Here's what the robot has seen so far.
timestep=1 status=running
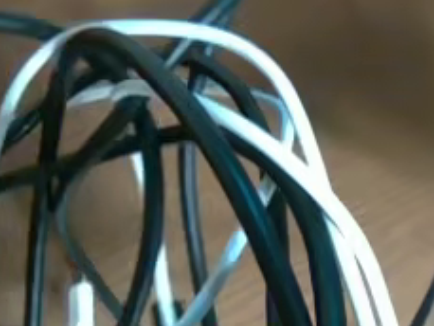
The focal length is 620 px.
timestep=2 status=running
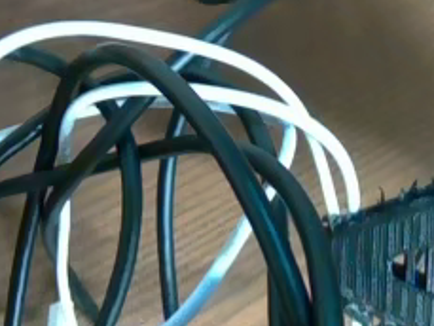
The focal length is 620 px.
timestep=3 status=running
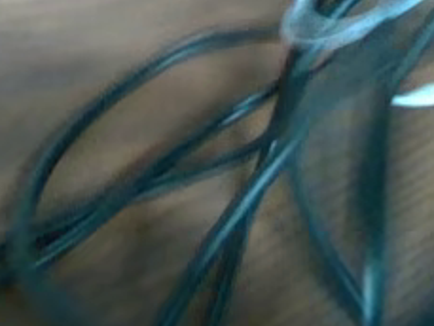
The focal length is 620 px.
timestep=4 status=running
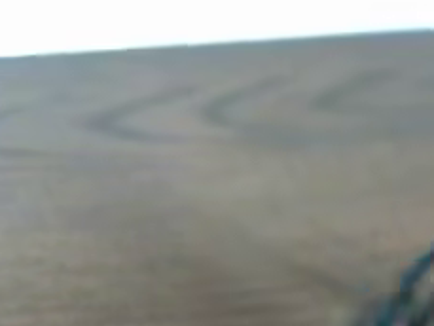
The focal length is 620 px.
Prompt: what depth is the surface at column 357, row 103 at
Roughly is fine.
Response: 57 cm

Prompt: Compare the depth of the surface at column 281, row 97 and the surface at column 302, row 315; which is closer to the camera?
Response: the surface at column 302, row 315

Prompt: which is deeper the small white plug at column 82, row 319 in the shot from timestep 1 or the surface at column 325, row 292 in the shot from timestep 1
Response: the small white plug at column 82, row 319 in the shot from timestep 1

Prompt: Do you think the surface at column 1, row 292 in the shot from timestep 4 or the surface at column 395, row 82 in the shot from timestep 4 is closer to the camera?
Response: the surface at column 1, row 292 in the shot from timestep 4

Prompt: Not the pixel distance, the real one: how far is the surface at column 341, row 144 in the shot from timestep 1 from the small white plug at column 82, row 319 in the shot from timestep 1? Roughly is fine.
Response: 16 cm

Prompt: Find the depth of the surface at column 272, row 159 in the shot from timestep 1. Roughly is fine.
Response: 10 cm

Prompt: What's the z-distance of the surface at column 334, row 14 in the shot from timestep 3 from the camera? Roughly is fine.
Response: 24 cm

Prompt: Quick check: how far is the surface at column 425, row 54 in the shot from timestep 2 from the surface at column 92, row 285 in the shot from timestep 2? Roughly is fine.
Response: 25 cm

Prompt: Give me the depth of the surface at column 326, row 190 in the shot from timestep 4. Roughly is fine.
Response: 50 cm

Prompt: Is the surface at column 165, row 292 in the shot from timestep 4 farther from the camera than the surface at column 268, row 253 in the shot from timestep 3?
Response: yes

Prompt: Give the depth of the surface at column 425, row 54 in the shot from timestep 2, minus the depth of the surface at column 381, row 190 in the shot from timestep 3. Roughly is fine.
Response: 18 cm

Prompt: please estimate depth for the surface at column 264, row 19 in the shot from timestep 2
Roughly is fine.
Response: 32 cm

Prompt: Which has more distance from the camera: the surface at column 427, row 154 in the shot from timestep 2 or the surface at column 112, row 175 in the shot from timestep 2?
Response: the surface at column 427, row 154 in the shot from timestep 2

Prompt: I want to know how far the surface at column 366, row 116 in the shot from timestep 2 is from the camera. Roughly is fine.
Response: 34 cm

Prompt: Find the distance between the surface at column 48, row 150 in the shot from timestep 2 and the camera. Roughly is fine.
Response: 17 cm

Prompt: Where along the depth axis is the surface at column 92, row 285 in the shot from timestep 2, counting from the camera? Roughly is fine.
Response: 25 cm

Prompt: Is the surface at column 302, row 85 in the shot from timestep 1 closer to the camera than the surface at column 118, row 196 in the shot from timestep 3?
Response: no

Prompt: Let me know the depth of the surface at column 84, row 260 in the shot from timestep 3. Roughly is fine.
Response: 17 cm

